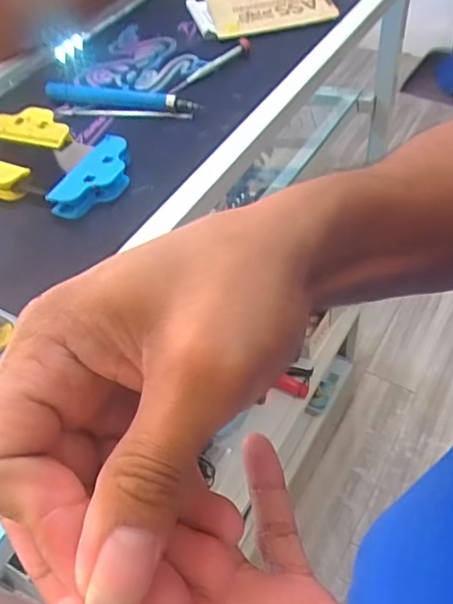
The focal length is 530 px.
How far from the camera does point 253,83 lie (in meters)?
0.644

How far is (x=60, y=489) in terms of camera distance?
14.2cm

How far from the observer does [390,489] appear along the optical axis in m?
1.330

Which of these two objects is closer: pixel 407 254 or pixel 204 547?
pixel 204 547

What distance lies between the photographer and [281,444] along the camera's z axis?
1445 mm

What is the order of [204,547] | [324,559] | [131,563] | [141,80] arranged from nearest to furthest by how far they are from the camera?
[131,563] < [204,547] < [141,80] < [324,559]

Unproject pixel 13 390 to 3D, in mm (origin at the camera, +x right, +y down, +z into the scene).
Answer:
(-58, 24, 146)

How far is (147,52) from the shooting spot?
708 millimetres

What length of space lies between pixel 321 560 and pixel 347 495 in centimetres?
16.8

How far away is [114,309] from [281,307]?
0.049 meters

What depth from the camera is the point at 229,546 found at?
0.532ft

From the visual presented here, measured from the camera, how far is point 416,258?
249mm

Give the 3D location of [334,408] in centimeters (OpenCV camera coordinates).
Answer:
(29.8, 29.6, 146.6)

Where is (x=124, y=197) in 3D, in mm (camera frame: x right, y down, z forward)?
(-97, -100, 511)

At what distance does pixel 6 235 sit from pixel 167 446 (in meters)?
0.422

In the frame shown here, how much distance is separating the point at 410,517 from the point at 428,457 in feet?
3.753

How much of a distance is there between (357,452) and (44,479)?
1345 mm

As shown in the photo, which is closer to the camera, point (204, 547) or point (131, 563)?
point (131, 563)

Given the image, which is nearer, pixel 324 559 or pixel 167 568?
pixel 167 568

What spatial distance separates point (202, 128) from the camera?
57.3 centimetres

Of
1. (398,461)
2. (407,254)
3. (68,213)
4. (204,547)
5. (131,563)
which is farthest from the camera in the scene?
(398,461)

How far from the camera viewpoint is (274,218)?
0.179 meters

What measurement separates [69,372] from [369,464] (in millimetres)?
1340
